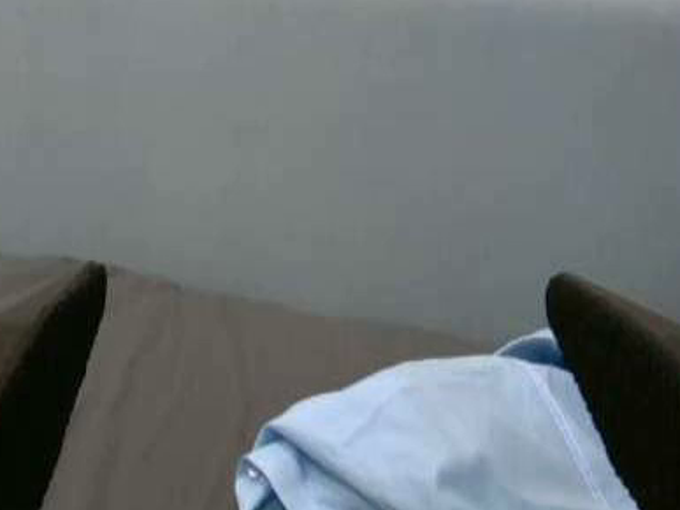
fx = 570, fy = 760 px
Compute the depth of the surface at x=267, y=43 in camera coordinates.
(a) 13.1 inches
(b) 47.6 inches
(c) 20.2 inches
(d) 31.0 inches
d

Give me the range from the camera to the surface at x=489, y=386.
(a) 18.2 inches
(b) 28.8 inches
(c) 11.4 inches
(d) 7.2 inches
a

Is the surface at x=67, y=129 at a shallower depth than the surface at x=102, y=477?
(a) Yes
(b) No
b

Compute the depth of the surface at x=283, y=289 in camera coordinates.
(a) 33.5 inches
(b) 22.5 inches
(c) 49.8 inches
a

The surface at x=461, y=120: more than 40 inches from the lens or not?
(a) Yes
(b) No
b

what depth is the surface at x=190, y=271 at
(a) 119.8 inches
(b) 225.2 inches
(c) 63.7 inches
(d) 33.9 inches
d

